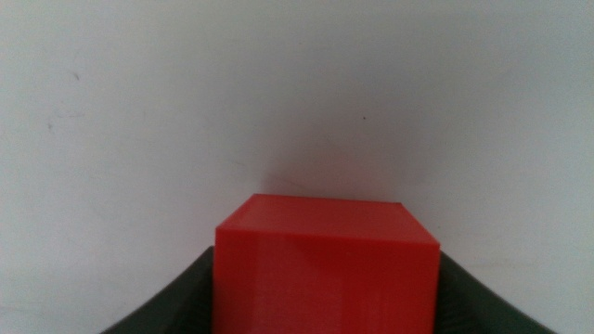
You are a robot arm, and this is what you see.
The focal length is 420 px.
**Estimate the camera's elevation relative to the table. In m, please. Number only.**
0.137

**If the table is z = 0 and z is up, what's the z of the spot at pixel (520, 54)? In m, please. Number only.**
0.000

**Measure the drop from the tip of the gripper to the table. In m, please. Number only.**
0.026

